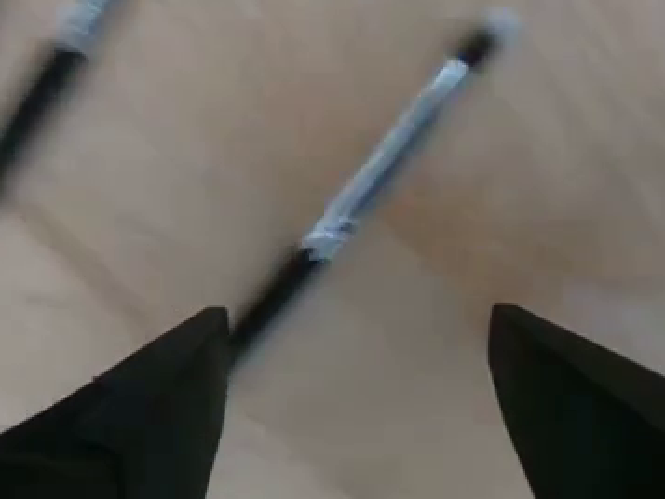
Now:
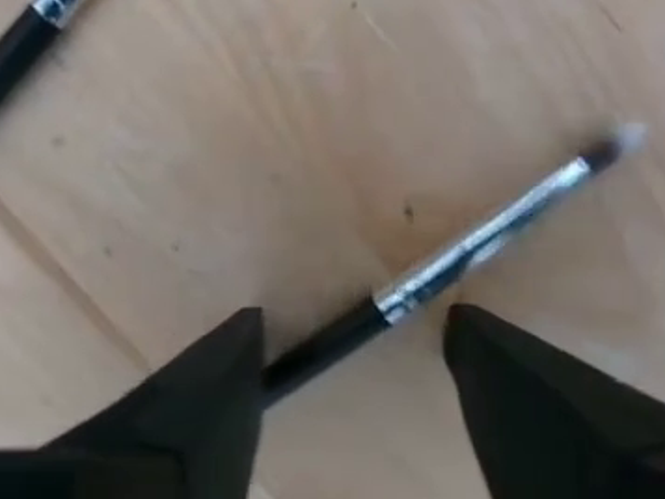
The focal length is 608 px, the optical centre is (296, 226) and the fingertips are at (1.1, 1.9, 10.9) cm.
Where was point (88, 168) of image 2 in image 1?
[118, 178]
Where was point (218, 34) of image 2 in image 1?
[227, 44]
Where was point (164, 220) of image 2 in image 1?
[192, 217]
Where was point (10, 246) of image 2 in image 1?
[58, 259]
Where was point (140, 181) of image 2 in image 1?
[162, 182]
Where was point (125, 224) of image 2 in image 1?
[154, 222]
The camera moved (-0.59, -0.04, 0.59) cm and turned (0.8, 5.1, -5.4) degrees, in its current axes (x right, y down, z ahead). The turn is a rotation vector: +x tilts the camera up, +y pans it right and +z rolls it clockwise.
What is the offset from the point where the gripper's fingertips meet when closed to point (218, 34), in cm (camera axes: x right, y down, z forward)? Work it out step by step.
In image 1: (227, 44)
Lens distortion: small
With the camera's turn undone = (227, 44) rotated by (-0.8, -5.1, 5.4) degrees = (189, 43)
Shift in x = 189 − 218 = -29 px
Pixels from centre = 189 − 296 = -107 px
Depth = (focal length × move right − pixels from centre × move ahead) ÷ shift = (608 × (-0.59) − (-107) × 0.59) ÷ (-29) = (-358.72 − (-63.13)) ÷ (-29) = -295.59 ÷ (-29) = 10.2 cm
Right of the camera = (x − centre x) × depth ÷ focal length = (218 − 296) × 10.2 ÷ 608 = -1.3 cm
Down from the camera = (y − centre y) × depth ÷ focal length = (34 − 226) × 10.2 ÷ 608 = -3.2 cm
Offset = (right, down, depth) − fingertips = (-1.3, -3.2, 10.2) − (1.1, 1.9, 10.9) = (-2.4, -5.1, -0.7) cm
Is that point where the fingertips would close? no
